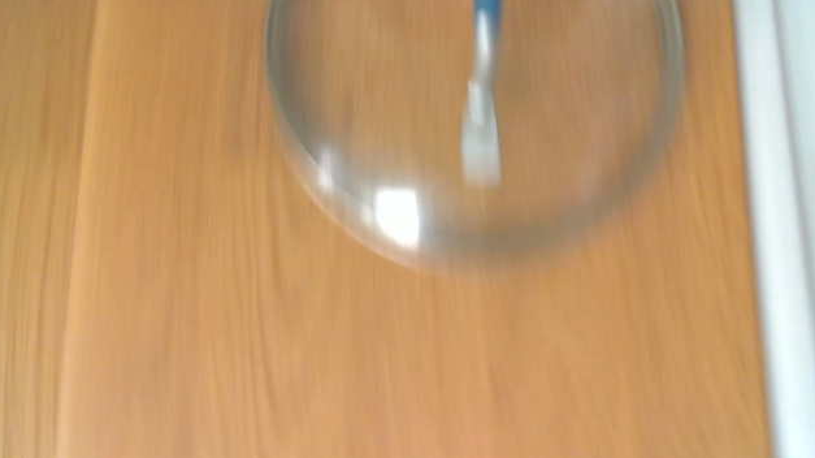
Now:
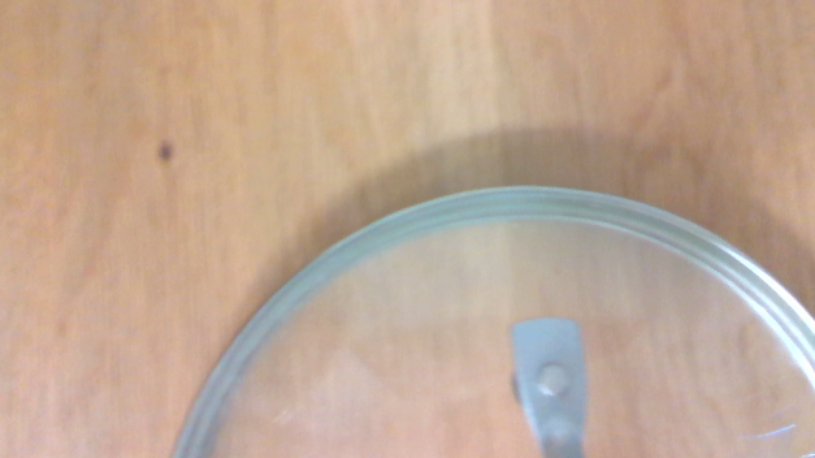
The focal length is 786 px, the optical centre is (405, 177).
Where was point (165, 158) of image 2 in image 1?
out of view
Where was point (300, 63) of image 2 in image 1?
out of view
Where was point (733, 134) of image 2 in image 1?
out of view
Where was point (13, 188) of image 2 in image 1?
out of view
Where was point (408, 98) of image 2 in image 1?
out of view
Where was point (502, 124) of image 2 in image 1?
out of view
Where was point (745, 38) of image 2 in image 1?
out of view
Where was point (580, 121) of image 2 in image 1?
out of view
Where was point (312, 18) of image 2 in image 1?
out of view
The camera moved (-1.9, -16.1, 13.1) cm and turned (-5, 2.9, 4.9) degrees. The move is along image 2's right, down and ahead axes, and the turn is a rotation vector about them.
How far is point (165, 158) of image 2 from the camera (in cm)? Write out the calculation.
Match in image 1: out of view, so can't triangulate
Estimated depth ≈ 18.6 cm
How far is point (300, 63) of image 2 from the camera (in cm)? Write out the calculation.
Match in image 1: out of view, so can't triangulate
Estimated depth ≈ 19.1 cm
